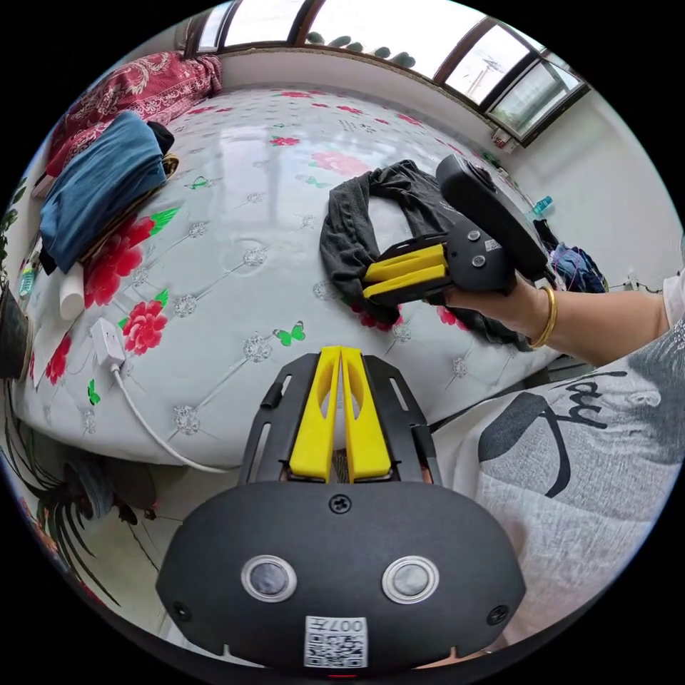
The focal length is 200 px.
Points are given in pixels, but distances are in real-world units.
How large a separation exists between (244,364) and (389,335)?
0.715 ft

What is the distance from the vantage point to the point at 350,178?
0.409 meters

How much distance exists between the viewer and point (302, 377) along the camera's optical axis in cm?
9.6

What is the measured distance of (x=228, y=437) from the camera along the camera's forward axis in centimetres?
21.6

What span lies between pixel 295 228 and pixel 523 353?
63.3 centimetres

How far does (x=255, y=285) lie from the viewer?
0.277 meters

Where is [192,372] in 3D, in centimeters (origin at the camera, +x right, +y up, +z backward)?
(-20.2, -3.4, -21.7)

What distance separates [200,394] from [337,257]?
29.2 cm

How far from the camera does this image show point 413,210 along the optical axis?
41.4 cm

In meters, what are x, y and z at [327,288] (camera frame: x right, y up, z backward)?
(-0.030, 0.093, -0.309)

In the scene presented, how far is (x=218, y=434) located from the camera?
8.36 inches

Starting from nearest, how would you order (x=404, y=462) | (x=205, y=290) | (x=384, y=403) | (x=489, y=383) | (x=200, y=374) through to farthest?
(x=404, y=462), (x=384, y=403), (x=200, y=374), (x=205, y=290), (x=489, y=383)

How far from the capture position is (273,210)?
32.0 centimetres

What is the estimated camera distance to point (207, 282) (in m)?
0.256

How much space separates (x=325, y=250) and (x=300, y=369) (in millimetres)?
276

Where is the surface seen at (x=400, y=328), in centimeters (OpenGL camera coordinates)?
(9.1, 3.1, -32.4)

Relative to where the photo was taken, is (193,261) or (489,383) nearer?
(193,261)

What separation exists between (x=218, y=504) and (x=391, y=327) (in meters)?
0.311

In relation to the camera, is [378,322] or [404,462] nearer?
[404,462]

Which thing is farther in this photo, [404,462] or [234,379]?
[234,379]

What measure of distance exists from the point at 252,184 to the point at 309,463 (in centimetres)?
51.2

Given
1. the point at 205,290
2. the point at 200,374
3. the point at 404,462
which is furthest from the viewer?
the point at 205,290

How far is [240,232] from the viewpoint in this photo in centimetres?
29.1
